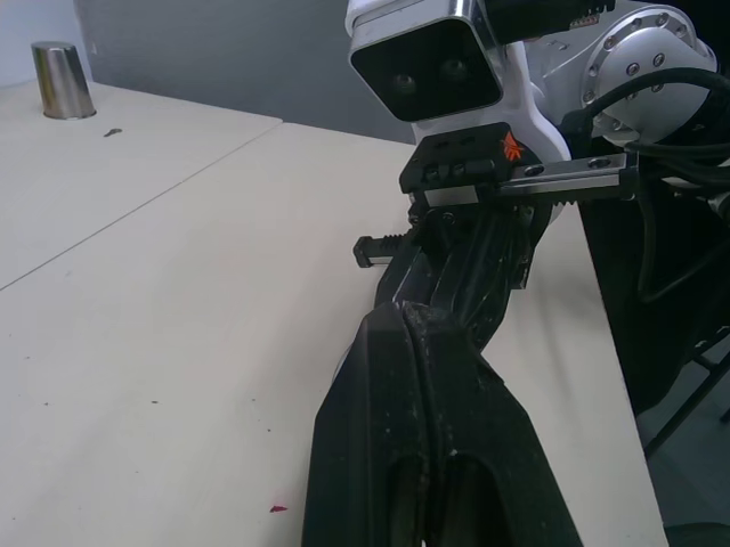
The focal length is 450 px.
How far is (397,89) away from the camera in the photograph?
142 millimetres

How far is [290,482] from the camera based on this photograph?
0.648 ft

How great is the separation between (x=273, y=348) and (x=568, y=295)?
8.54 inches

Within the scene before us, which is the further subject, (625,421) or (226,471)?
(625,421)

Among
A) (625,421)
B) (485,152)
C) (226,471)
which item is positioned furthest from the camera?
(625,421)

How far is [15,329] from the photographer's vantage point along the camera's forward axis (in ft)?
0.816

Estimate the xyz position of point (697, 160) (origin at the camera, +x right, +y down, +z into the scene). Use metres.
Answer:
(0.158, -0.055, 0.211)

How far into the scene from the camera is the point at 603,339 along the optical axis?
29.6 cm

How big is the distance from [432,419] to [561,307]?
0.940ft

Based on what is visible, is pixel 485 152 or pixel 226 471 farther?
pixel 226 471

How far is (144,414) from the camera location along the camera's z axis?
0.213 m

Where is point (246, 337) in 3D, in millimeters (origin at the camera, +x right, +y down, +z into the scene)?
(-69, 36, 262)

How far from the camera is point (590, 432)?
0.767ft

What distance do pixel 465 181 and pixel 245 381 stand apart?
0.156 metres

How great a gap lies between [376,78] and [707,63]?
0.196 m

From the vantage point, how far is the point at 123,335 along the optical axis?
9.98 inches

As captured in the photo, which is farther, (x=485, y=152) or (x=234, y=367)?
(x=234, y=367)

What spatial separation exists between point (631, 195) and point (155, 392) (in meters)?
0.223

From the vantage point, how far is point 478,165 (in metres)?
0.149

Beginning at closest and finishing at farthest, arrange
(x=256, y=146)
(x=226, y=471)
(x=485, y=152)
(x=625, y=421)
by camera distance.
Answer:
1. (x=485, y=152)
2. (x=226, y=471)
3. (x=625, y=421)
4. (x=256, y=146)

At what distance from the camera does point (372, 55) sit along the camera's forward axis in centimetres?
12.9

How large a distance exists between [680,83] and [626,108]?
24mm

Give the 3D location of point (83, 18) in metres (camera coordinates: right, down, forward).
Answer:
(-0.411, -0.377, 0.647)
